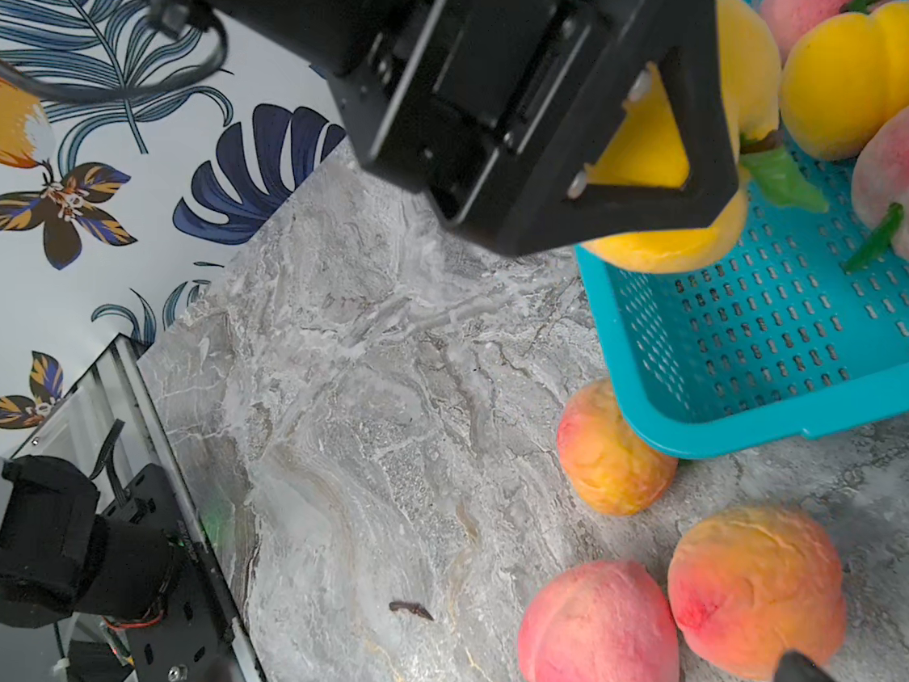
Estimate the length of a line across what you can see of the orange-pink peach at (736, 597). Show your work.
Actual size ≈ 7.0 cm
Endpoints: (674, 616), (841, 566)
Size in the image = √((841 − 674)² + (616 − 566)²) = 174 px
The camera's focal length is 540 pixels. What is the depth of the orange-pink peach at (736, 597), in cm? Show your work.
Distance from the camera = focal length × actual size ÷ size in the image = 540 × 7.0 ÷ 174 = 21.7 cm
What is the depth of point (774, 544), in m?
0.22
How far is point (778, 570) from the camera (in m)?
0.22
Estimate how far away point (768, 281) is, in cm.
33.7
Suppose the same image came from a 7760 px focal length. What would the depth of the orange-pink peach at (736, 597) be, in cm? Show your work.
Distance from the camera = focal length × actual size ÷ size in the image = 7760 × 7.0 ÷ 174 = 312.2 cm
